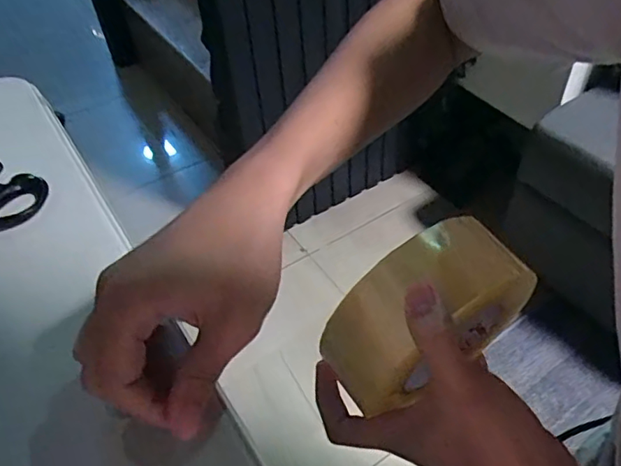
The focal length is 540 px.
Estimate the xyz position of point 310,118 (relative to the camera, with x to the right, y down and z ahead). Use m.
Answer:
(0.000, -0.067, 0.316)

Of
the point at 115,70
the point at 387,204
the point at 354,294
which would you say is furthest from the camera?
the point at 115,70

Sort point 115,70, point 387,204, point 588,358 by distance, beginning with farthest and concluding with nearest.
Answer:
point 115,70, point 387,204, point 588,358

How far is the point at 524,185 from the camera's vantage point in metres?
1.049

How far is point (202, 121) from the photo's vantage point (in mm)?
1584

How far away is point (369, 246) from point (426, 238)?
1145 mm

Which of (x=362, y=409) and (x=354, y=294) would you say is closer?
(x=354, y=294)

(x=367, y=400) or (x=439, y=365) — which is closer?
(x=439, y=365)

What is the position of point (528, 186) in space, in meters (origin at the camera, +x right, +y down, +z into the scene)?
(0.427, -0.090, 1.042)

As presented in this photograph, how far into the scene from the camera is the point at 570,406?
104.2cm

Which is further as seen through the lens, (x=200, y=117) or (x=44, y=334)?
(x=200, y=117)

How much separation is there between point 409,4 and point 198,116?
4.116 feet

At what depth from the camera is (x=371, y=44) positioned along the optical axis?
36.2cm

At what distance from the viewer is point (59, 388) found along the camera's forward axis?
30.4cm

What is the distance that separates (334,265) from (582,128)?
669mm

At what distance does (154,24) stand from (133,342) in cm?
163.6

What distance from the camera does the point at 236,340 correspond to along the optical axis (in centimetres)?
27.0

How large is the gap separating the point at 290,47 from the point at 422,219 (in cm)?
60.9

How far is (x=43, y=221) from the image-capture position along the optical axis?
1.332ft

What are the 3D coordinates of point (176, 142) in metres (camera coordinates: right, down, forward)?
(-0.457, -0.310, 1.857)

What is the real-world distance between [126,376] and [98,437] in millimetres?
50

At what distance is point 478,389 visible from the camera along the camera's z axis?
25.3 centimetres

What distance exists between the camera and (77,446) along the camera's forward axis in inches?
11.11
